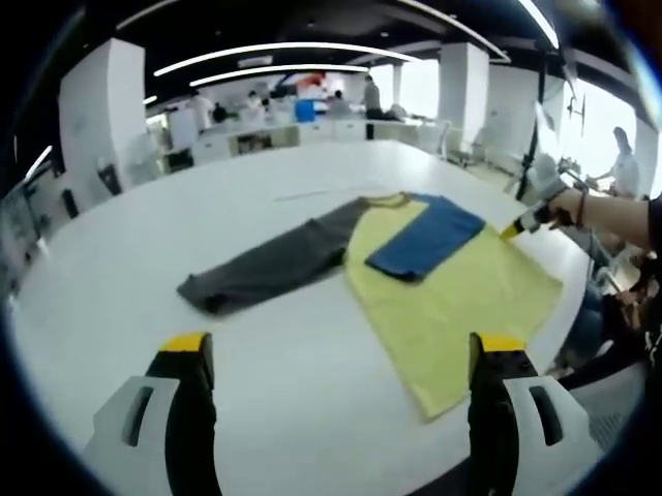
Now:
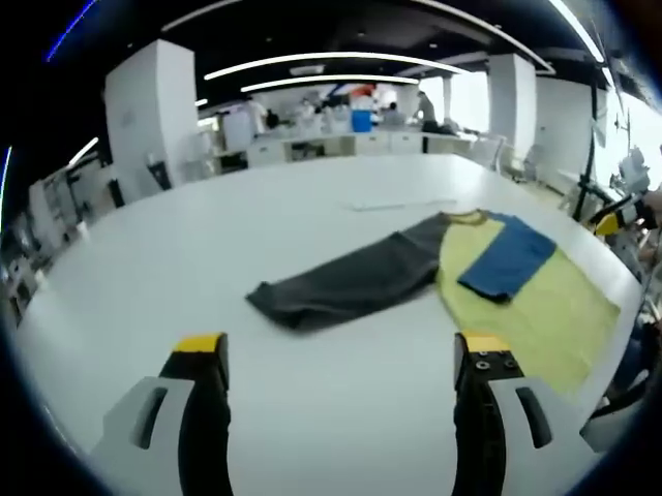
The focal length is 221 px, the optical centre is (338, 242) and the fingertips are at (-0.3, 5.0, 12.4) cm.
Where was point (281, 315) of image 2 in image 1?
[201, 302]
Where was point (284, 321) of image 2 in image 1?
[205, 308]
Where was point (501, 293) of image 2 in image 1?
[408, 272]
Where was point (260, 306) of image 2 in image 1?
[186, 296]
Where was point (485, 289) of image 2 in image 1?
[393, 269]
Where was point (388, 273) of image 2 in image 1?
[295, 257]
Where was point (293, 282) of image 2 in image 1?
[213, 272]
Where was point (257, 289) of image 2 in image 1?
[185, 281]
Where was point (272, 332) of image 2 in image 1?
[196, 318]
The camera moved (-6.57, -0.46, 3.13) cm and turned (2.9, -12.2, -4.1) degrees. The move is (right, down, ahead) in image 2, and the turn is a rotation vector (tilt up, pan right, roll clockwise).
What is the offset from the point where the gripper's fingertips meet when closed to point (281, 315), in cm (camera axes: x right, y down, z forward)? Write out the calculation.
In image 1: (201, 302)
Lens distortion: too large to triangulate
Estimated depth ≈ 23.7 cm
Right of the camera ≈ -6.5 cm
Down from the camera ≈ 8.3 cm
Offset = (right, down, depth) − fingertips = (-6.5, 8.3, 23.7) − (-0.3, 5.0, 12.4) = (-6.2, 3.3, 11.3) cm
Between the fingers? no
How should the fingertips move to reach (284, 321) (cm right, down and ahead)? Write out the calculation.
In image 1: (205, 308)
Lens distortion: too large to triangulate
Estimated depth ≈ 23.7 cm
Right of the camera ≈ -6.2 cm
Down from the camera ≈ 9.1 cm
Offset = (right, down, depth) − fingertips = (-6.2, 9.1, 23.7) − (-0.3, 5.0, 12.4) = (-5.9, 4.1, 11.3) cm
Between the fingers? no
